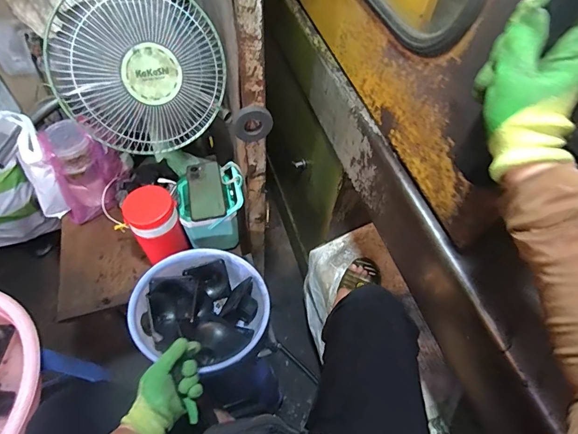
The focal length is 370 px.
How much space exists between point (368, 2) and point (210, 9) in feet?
2.377

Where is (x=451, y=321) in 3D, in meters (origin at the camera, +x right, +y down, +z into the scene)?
(0.240, 0.154, 0.545)

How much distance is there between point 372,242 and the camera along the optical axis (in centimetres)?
102.6

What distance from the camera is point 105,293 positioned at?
2.879ft

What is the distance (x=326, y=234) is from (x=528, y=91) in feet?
2.624

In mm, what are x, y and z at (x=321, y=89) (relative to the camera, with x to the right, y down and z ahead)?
(72, -286, 825)

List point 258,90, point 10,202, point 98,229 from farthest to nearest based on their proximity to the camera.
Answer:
point 10,202
point 98,229
point 258,90

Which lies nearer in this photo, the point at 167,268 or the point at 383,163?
the point at 383,163

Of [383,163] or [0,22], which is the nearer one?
[383,163]

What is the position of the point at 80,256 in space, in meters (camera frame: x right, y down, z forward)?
(-0.538, 0.103, 0.950)

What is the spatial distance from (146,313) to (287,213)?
73.5cm

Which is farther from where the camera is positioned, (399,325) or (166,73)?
(166,73)

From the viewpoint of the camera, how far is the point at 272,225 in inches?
59.89

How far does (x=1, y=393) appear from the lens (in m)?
0.732

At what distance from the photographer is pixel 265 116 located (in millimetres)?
639

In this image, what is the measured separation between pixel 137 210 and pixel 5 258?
1103mm

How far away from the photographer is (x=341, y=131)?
0.772 metres

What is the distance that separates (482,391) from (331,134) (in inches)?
21.76

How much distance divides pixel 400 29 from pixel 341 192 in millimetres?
420

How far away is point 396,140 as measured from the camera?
60.1 centimetres

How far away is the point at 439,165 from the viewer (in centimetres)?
51.4

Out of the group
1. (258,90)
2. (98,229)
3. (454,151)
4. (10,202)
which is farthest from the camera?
(10,202)

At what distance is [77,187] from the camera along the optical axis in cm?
95.9
